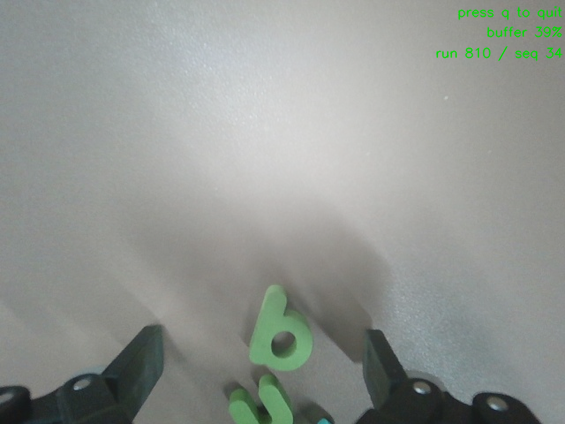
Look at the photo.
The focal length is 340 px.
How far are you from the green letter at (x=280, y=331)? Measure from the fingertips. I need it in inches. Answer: 0.9 in
